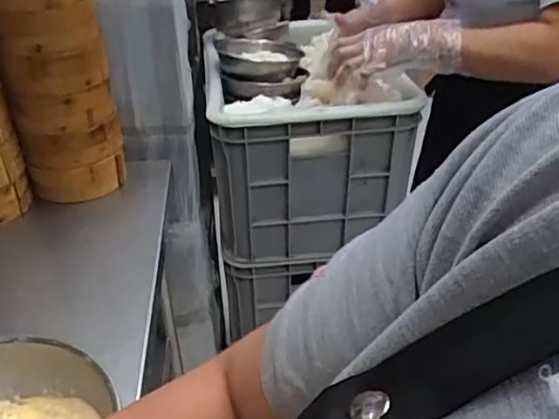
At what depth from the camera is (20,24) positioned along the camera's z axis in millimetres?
723

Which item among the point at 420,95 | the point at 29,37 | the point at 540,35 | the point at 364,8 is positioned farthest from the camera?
the point at 364,8

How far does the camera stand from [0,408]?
507 millimetres

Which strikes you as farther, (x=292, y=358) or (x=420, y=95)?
(x=420, y=95)

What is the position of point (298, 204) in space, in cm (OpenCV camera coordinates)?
(3.5, -0.8, 111.1)

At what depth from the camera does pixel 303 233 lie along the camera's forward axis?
114.4 centimetres

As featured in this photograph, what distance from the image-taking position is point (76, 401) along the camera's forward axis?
1.669 ft

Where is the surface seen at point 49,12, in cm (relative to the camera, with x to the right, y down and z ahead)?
(-27.6, -23.5, 70.5)

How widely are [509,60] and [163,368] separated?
778mm

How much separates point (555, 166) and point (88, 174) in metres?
0.752

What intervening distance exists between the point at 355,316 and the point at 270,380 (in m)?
0.075

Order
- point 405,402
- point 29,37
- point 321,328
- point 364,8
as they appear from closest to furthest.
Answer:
point 405,402, point 321,328, point 29,37, point 364,8

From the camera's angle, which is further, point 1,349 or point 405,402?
point 1,349

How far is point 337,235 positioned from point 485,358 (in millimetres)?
993

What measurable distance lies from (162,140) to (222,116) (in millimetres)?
111

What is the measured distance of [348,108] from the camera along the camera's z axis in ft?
3.317

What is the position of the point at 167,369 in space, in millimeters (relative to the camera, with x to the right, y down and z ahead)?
(-211, 304, 1072)

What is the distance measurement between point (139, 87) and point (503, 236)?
0.796 m

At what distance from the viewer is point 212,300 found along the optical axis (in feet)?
4.069

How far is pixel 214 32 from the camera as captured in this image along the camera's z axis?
1.247 meters

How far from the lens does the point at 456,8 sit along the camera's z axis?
1.020 meters

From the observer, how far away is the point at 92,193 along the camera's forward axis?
2.871ft

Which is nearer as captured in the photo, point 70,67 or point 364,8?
point 70,67
